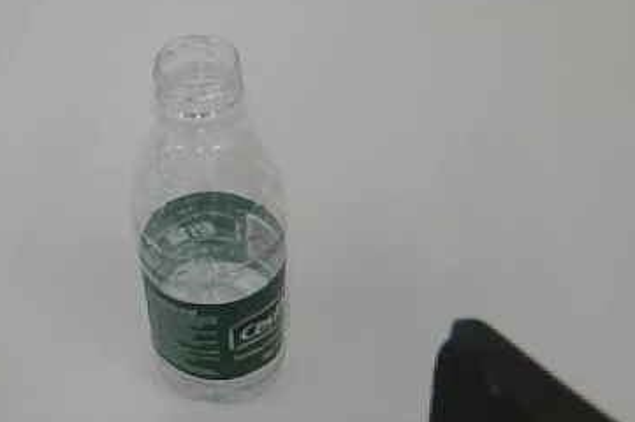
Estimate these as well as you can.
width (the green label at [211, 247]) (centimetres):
5
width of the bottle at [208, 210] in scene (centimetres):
6
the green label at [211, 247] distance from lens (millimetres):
312
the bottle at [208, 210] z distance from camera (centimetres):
31
